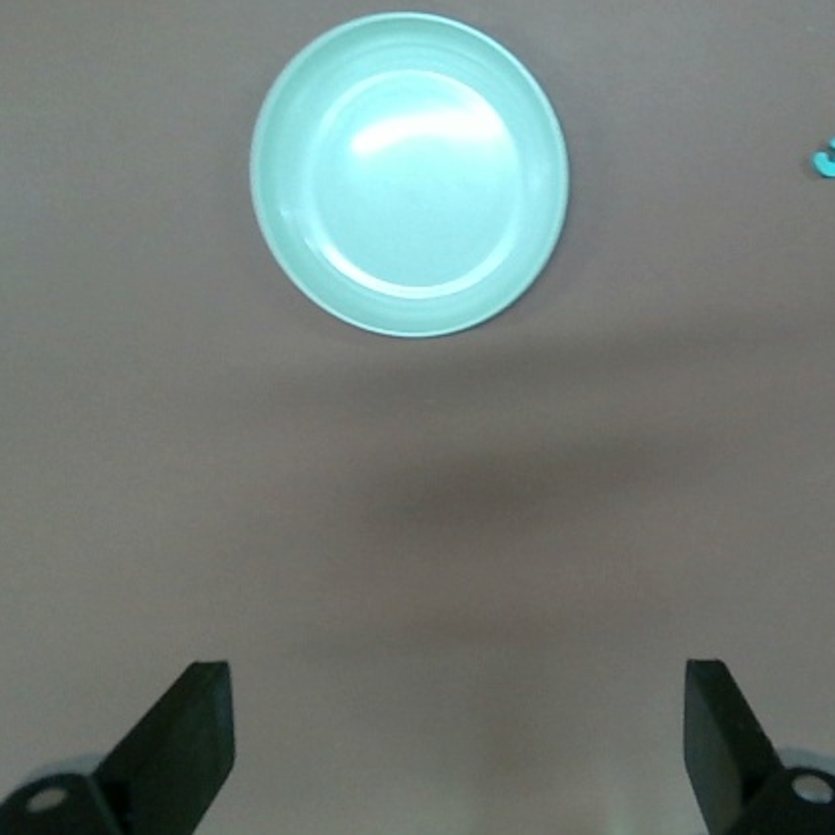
Tell me the sideways distance I'd have to cover to line up with the green plate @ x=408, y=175. Round it.
=> left: 6 cm
Give the vertical distance between the gripper's pointing direction and the green plate in the hand-mounted camera view. Round it.
=> up: 17 cm
From the camera, how far is the green plate? Round it.
=> 50 cm
